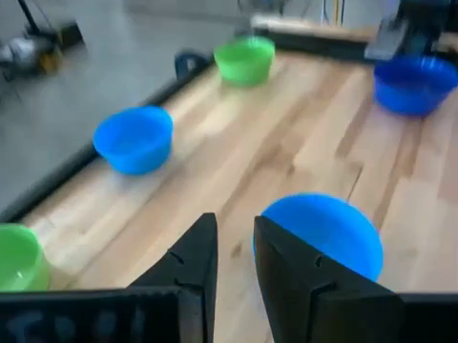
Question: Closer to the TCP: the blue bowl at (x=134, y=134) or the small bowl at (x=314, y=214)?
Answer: the small bowl

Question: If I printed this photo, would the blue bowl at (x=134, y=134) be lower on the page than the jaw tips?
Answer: no

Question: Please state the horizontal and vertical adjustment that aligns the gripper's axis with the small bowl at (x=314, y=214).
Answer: right: 0.103 m and down: 0.101 m

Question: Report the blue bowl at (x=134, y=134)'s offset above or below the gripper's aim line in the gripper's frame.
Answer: down: 0.058 m

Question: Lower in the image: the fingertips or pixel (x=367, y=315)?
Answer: pixel (x=367, y=315)

